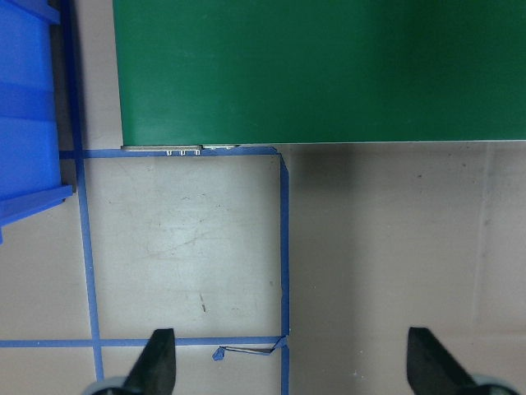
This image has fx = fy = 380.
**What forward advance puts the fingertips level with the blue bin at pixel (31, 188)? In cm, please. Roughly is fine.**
Roughly 23 centimetres.

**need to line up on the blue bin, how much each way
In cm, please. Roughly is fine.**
Left 25 centimetres and up 4 centimetres.

